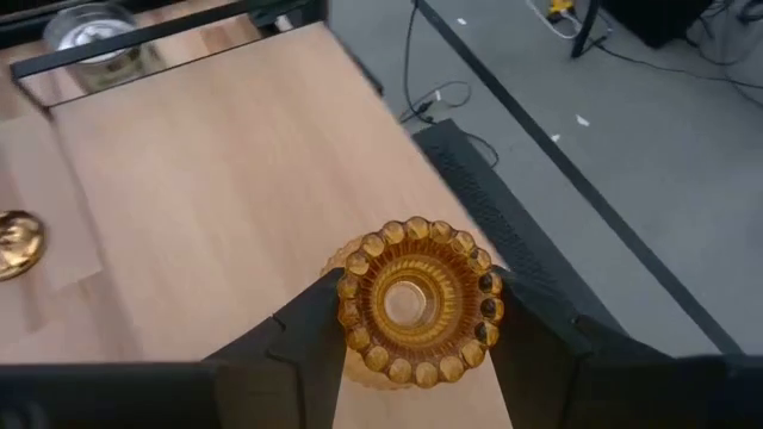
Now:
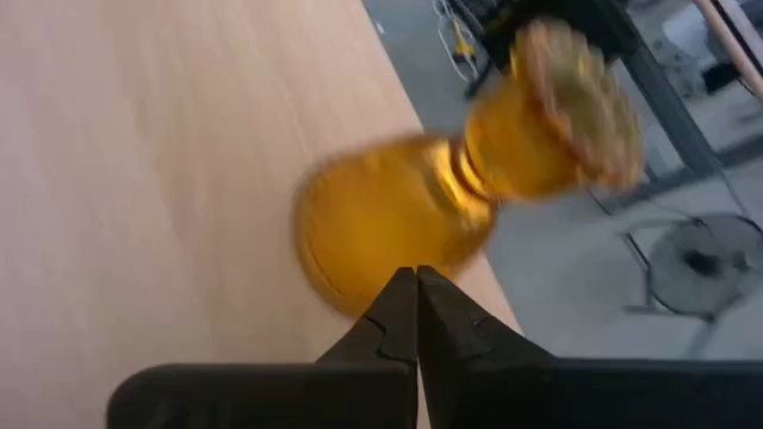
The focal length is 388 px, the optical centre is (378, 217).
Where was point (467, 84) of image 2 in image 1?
[572, 40]
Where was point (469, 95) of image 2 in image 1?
[574, 53]
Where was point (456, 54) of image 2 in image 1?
[550, 14]
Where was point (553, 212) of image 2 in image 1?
[721, 151]
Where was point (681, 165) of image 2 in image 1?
out of view
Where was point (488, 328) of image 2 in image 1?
on the gripper
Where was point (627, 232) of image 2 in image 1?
out of view
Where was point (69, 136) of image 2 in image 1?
[243, 271]
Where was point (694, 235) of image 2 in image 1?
out of view
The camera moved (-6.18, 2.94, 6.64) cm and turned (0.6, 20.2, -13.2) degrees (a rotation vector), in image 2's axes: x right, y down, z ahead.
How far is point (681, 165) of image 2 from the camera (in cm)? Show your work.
Match in image 1: out of view, so can't triangulate
Depth by eye ≈ 216.6 cm
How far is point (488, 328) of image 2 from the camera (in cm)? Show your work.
Match in image 1: it moves with the camera, so can't triangulate
Depth by eye ≈ 7.0 cm
